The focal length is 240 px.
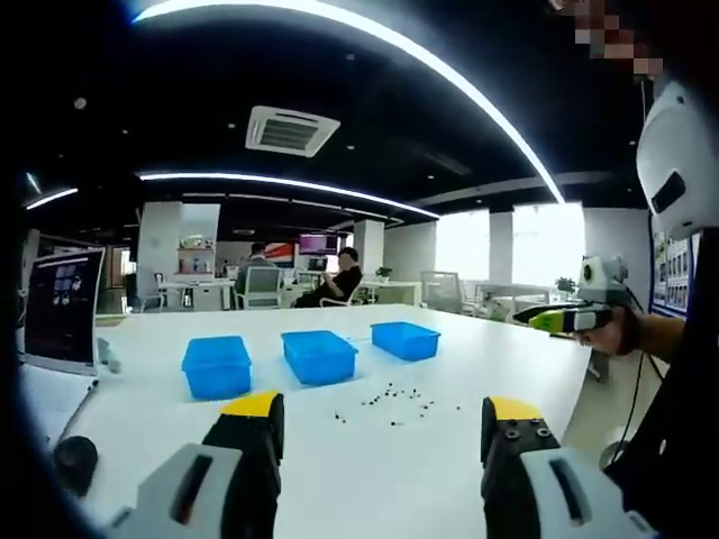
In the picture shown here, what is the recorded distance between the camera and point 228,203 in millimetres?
4081

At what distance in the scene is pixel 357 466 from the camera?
0.196 metres

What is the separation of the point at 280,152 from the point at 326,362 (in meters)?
2.940

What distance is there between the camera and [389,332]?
61.6 centimetres

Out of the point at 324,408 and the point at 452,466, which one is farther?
the point at 324,408

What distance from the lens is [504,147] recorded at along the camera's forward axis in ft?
7.450

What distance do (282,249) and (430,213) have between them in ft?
10.613

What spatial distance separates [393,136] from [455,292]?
1.948 meters

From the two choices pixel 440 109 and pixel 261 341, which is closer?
pixel 261 341

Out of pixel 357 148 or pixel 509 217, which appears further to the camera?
pixel 509 217

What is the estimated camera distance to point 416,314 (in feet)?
3.765

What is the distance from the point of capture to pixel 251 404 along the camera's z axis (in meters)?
0.088

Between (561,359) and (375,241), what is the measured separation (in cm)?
486.1

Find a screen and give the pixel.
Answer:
[63, 309]

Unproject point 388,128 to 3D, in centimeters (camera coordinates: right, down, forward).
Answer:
(13.8, -180.8, 221.3)

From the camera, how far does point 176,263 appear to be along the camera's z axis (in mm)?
2834

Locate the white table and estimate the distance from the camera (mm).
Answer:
[448,358], 539 mm

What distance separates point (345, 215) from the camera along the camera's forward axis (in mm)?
4903

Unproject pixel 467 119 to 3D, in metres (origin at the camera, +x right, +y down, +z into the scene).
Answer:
(0.971, -1.795, 1.885)
